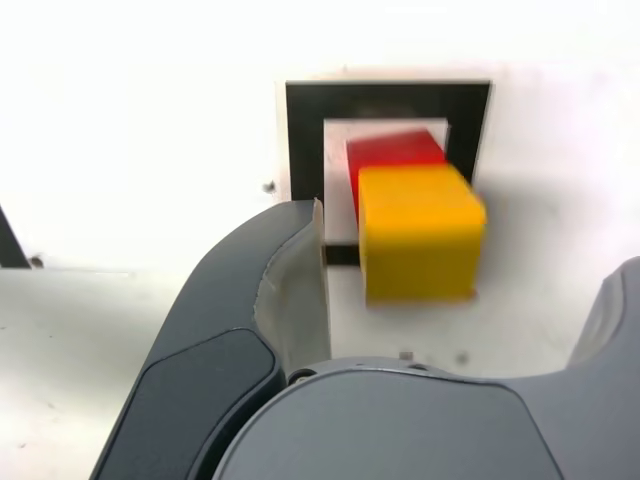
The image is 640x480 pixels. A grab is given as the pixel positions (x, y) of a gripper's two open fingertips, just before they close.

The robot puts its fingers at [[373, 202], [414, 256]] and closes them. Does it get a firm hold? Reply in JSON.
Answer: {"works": false, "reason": "too_narrow"}

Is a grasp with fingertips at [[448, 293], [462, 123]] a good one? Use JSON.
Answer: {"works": true}

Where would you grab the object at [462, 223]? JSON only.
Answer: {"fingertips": [[323, 245], [495, 224]]}

